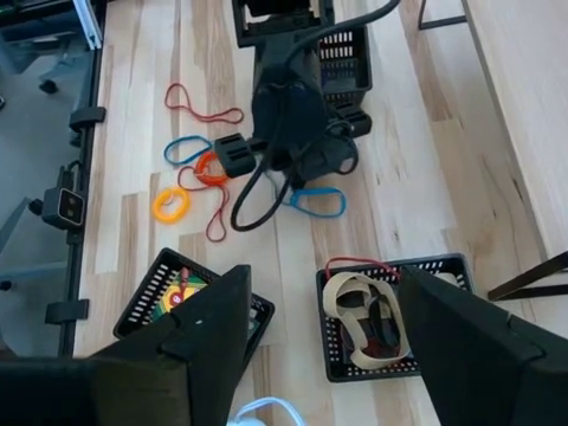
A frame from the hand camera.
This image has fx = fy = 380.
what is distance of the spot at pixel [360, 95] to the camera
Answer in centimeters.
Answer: 51.5 centimeters
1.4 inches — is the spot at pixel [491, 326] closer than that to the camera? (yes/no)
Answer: No
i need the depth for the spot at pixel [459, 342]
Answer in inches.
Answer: 2.9 inches
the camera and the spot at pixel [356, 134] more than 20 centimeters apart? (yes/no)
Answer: Yes
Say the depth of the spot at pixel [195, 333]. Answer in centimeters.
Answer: 6.7 centimeters
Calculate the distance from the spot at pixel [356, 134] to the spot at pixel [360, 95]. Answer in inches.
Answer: 4.0 inches
